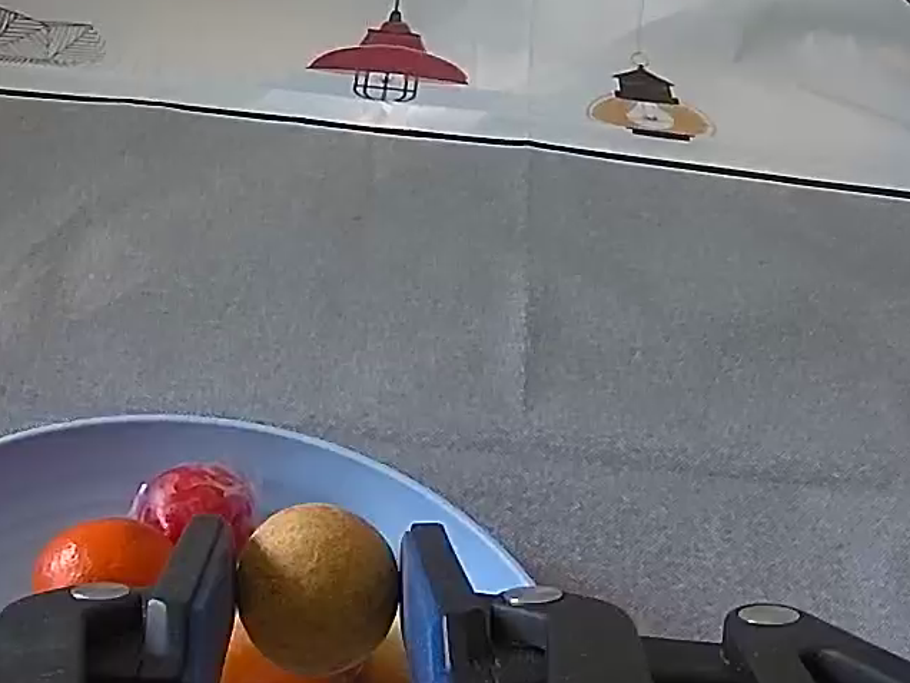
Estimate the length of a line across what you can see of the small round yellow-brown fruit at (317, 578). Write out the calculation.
True size ≈ 2.3 cm
Edge pixels: (317, 504), (317, 676)
Size in pixels = 676 − 504 = 172 px
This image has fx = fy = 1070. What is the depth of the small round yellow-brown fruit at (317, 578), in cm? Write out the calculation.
Depth = focal length × true size / size in pixels = 1070 × 2.3 / 172 = 14.3 cm
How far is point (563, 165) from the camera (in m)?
0.49
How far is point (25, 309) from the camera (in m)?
0.38
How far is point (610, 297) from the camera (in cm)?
40.4
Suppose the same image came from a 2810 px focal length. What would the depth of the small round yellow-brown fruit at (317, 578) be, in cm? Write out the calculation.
Depth = focal length × true size / size in pixels = 2810 × 2.3 / 172 = 37.6 cm
